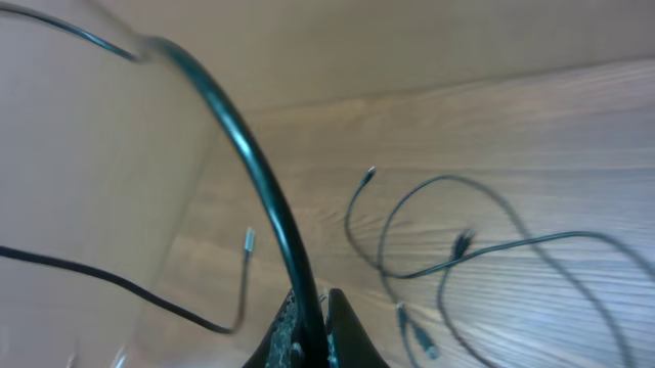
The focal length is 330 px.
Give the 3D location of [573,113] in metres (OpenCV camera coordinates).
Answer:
(0.338, -0.093, 0.446)

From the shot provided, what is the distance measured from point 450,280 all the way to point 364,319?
14.1cm

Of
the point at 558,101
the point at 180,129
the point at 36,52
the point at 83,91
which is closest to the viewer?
the point at 558,101

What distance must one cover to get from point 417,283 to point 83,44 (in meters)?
0.85

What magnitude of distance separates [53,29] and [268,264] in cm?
67.0

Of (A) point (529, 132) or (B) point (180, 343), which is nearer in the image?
(A) point (529, 132)

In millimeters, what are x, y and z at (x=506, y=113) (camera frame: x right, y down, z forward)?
(276, -104, 501)

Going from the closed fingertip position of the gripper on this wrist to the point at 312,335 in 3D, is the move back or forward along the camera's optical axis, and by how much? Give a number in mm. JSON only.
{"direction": "back", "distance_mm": 26}

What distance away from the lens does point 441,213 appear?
0.50 m

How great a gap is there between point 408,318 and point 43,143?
31.13 inches

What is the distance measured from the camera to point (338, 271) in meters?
0.56

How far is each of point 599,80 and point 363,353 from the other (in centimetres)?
55.6

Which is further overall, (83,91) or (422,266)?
(83,91)

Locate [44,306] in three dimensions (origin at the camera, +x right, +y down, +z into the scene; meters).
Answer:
(-0.597, 0.265, 0.702)

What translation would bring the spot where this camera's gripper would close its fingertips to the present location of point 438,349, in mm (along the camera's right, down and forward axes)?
(147, 180, 330)

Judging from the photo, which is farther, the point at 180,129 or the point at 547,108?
the point at 180,129

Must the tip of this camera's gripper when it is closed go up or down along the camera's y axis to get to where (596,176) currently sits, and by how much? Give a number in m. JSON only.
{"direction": "up", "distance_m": 0.042}

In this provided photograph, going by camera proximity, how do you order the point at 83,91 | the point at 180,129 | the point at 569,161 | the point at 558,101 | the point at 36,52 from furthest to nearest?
the point at 180,129 > the point at 83,91 > the point at 36,52 > the point at 558,101 > the point at 569,161

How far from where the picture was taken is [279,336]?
0.07m

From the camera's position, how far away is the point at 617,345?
334mm

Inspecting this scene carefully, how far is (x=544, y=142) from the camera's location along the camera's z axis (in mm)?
452

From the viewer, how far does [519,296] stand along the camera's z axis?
1.304 feet

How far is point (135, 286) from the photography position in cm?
84.1

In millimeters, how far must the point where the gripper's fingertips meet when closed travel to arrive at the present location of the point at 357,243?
474

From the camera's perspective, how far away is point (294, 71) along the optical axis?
696 millimetres

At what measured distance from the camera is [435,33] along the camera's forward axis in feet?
1.62

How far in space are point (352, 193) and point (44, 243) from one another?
660 millimetres
